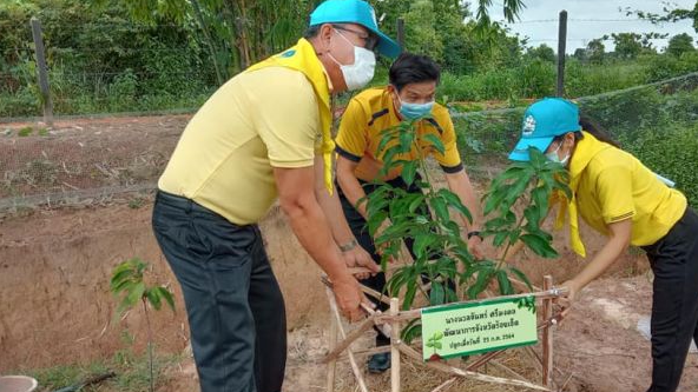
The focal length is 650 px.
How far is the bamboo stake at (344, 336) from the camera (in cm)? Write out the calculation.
Edge pixels: (321, 363), (368, 319)
Physical size ≈ 22.7 cm
Size in the image = √((368 − 321)² + (363 − 319)²) = 64 px
Distance = focal length × physical size ÷ size in the image = 650 × 22.7 ÷ 64 = 230.5 cm
